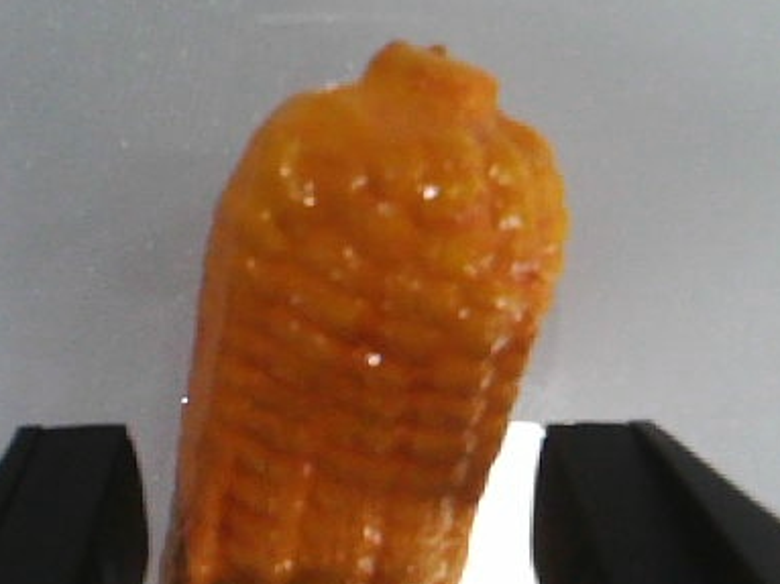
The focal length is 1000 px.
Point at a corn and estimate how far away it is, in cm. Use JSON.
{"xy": [385, 247], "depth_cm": 10.9}
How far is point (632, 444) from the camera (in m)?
0.11
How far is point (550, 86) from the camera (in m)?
0.15
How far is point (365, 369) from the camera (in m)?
0.11
